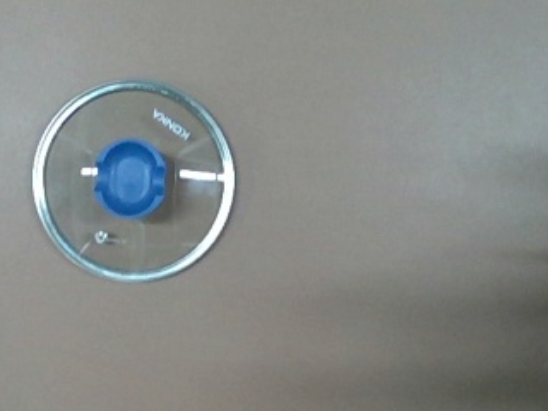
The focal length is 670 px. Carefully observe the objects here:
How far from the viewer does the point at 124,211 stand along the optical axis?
1.698ft

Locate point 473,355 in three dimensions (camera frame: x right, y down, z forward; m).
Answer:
(0.175, 0.135, 0.611)

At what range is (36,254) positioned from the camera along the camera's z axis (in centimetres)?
55.8

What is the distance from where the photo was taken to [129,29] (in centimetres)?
57.0

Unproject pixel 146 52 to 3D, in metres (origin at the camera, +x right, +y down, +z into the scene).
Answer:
(-0.110, -0.130, 0.572)

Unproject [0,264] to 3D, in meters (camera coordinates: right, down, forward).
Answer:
(-0.239, 0.051, 0.553)

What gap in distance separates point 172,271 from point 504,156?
30.4 centimetres

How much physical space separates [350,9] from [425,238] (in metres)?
0.21

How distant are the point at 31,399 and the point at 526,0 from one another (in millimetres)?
549

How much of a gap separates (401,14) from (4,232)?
1.272ft

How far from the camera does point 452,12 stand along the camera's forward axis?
60.9 cm

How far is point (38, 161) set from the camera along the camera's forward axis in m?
0.56

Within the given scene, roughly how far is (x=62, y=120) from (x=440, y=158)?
1.074ft

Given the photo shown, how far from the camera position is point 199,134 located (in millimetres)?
576

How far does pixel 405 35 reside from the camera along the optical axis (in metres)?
0.60

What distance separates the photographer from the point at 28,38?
55.8 centimetres

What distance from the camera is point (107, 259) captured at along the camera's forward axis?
56.4 cm

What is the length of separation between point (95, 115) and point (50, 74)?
5.2 cm

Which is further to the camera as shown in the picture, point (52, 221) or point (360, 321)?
point (360, 321)

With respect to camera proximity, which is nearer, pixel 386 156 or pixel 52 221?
pixel 52 221
